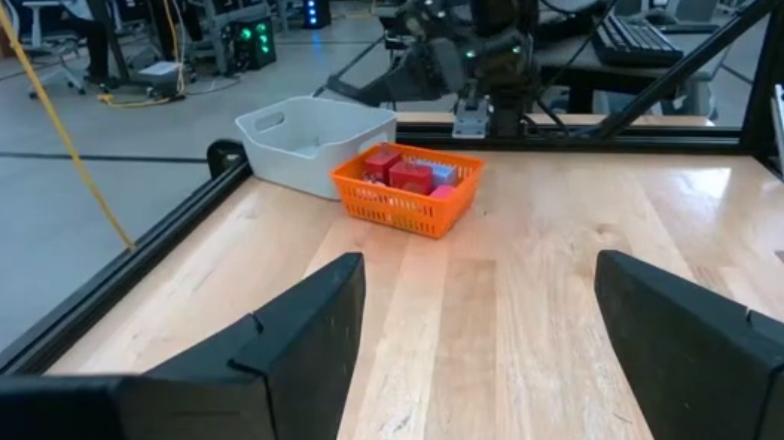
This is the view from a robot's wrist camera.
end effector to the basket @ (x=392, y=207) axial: 39.1 cm
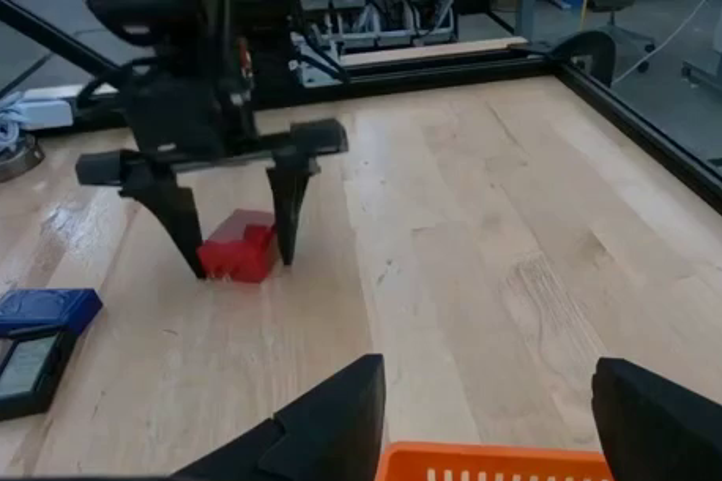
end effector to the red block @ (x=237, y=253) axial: 25.4 cm
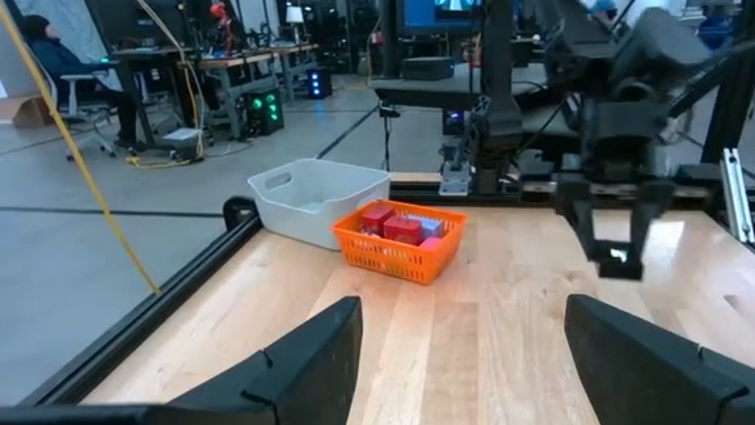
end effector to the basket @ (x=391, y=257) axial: 38.6 cm
